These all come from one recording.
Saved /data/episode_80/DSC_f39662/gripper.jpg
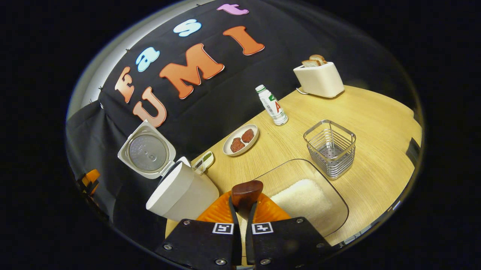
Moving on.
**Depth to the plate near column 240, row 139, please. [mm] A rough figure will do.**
594 mm.

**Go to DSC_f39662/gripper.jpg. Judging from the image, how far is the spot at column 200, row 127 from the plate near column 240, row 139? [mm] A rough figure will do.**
369 mm.

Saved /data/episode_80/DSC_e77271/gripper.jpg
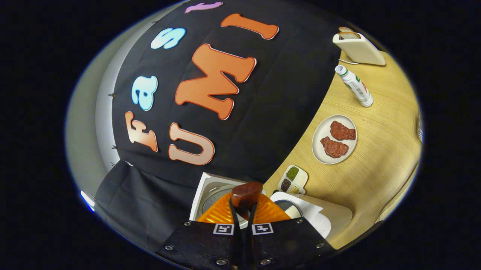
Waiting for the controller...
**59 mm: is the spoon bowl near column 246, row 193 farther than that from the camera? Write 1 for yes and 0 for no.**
1

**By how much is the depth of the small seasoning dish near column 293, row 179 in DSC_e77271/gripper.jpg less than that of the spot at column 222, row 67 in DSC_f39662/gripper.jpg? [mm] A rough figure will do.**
108 mm.

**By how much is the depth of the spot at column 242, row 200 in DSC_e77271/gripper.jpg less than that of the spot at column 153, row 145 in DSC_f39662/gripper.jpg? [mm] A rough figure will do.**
308 mm.

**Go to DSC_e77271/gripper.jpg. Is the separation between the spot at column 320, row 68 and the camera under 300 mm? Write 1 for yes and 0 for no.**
0

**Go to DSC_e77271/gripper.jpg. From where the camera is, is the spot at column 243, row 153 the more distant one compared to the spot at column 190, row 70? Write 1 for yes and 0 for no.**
1

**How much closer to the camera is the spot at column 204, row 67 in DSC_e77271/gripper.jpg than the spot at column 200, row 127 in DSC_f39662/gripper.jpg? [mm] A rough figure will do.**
359 mm.

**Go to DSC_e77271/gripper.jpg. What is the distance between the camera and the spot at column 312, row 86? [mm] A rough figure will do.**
504 mm.

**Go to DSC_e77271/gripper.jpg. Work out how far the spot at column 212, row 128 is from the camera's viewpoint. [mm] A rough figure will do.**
618 mm.

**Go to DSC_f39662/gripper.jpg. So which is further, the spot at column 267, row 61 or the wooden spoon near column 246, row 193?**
The spot at column 267, row 61.

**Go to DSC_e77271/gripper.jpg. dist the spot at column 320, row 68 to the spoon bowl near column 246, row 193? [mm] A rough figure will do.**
723 mm.

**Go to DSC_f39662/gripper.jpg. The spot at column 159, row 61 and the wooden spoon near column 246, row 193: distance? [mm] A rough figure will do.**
950 mm.

